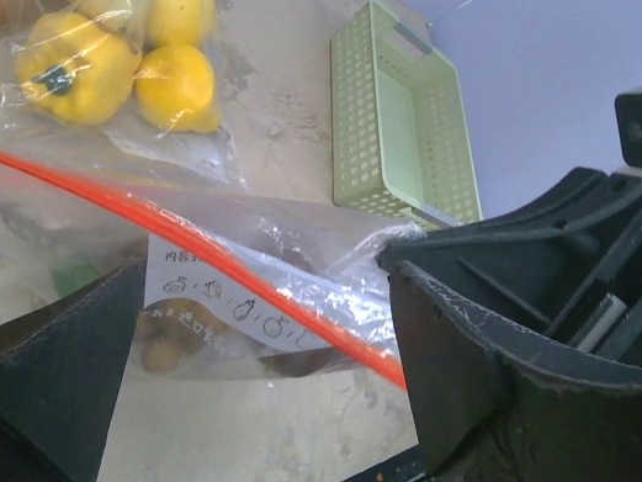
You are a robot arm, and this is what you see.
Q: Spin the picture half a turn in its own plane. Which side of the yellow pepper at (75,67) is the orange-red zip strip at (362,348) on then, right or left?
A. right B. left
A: B
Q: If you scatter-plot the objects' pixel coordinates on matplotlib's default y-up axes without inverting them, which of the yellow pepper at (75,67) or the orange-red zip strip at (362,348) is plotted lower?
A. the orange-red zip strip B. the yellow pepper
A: B
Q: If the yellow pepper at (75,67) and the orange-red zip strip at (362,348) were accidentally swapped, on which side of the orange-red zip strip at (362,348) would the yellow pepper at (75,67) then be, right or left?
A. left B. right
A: B
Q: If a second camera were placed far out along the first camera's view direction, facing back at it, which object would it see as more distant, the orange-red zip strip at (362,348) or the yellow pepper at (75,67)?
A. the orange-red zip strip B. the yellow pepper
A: A
